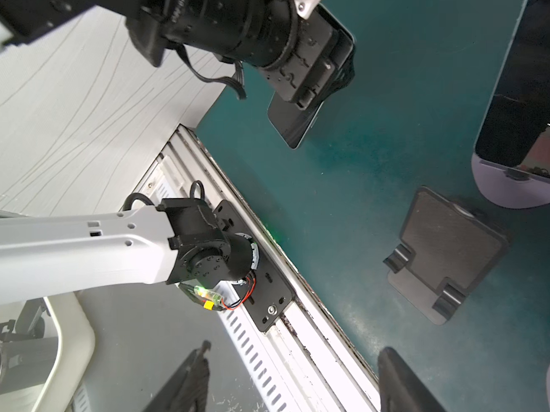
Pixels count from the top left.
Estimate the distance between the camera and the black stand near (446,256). The depth of the black stand near (446,256) is 21.5 cm.
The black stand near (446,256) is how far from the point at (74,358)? Taking depth into account, the point at (74,358) and the black stand near (446,256) are 63.0 cm apart.
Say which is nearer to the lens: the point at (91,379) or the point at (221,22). Weighing the point at (91,379) against the point at (221,22) for camera distance, the nearer is the point at (221,22).
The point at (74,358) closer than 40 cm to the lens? Nope.
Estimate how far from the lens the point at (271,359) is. From the viewpoint of this photo, the point at (271,359) is 37.1 cm away.
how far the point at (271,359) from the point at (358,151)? From the point at (271,359) to the point at (358,151) it is 28.2 cm.
